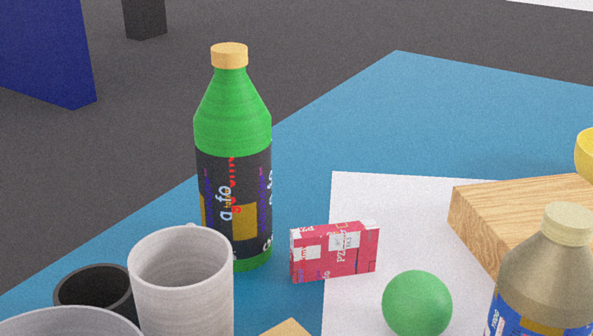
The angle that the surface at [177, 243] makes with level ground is 89°.
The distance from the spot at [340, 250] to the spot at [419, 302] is 10.2cm.
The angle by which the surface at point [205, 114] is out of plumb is 27°.
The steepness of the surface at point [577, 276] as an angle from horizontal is 58°.
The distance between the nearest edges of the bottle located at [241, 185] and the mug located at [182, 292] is 2.9cm.
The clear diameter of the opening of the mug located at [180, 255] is 6.8cm.
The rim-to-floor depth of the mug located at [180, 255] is 9.0cm.
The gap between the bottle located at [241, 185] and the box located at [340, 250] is 2.8cm.
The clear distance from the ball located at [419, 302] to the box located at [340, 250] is 4.9cm.
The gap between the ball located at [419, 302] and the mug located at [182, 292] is 11.9cm.
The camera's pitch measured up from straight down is 61°.
